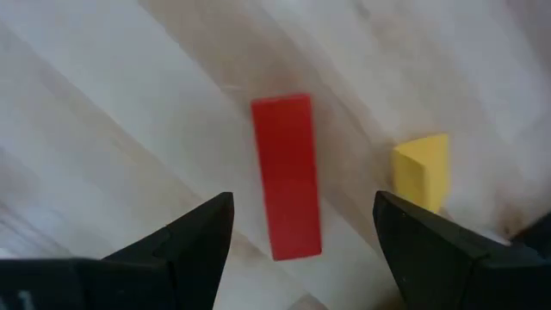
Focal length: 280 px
Operator: Would a ruler show the red bar block located at <286, 176> as wider than 1 centimetre? Yes or no?
Robot: yes
Operator: How far is the red bar block located at <286, 176> from the yellow wedge block located at <423, 169>? (Unit: cm) Round it. Spell it out.
Robot: six centimetres
Operator: how far away is the yellow wedge block located at <423, 169> from the camera in this shot
(Unit: cm) Round it. Spell it out.
Robot: thirteen centimetres
